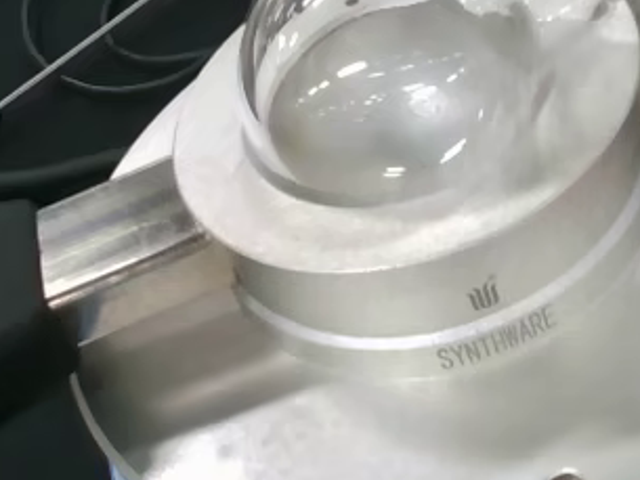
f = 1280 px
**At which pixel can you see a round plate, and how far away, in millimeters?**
x=504, y=478, 206 mm

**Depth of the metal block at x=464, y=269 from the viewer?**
Roughly 202 mm.

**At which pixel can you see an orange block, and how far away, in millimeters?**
No orange block in view, so I can't say.

